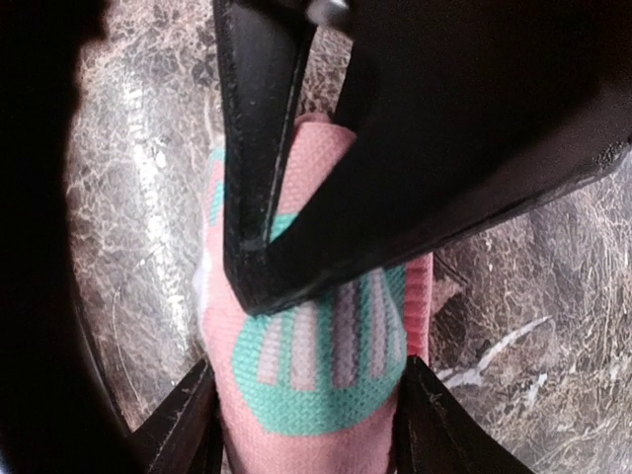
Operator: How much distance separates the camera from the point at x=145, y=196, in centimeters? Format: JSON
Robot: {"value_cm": 10.2}
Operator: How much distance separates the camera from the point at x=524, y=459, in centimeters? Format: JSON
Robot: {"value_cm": 12.6}
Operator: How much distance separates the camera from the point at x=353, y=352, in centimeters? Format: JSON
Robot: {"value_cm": 6.1}
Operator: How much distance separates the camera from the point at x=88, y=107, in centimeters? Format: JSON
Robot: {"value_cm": 9.7}
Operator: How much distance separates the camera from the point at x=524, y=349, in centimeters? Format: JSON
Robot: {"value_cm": 12.2}
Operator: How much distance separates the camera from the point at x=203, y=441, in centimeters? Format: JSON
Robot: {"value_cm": 6.2}
